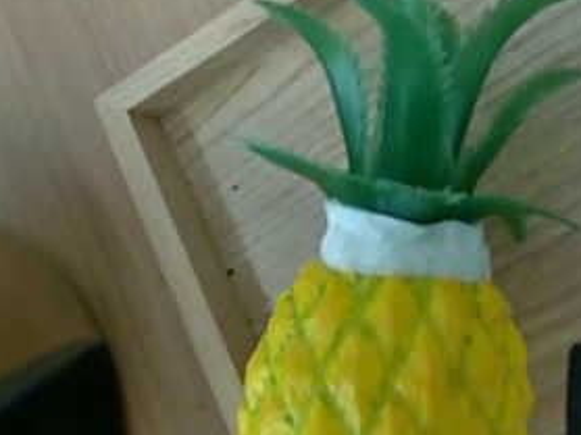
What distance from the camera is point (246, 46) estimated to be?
0.687 feet

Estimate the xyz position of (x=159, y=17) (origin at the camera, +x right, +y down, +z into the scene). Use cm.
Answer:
(-3.8, -5.9, 24.5)

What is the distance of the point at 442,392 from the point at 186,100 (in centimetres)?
11.8

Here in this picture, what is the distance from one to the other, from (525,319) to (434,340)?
0.051 m

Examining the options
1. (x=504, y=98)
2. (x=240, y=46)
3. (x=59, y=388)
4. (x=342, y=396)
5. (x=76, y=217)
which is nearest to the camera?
(x=59, y=388)

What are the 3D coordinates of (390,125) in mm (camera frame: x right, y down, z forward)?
(18, -17, 147)

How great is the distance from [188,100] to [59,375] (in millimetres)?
127

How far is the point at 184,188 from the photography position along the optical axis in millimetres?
223

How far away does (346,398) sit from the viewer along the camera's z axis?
14.2 centimetres

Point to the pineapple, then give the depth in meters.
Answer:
(382, 411), 0.140 meters

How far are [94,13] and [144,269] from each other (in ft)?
0.262

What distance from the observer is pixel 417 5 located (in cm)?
14.3

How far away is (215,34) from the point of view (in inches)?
8.15

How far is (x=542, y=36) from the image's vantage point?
18.3 cm

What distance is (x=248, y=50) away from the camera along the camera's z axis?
0.693 ft

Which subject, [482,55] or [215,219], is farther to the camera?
[215,219]

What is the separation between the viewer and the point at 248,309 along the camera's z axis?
21.7cm

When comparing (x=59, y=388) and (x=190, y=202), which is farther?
(x=190, y=202)
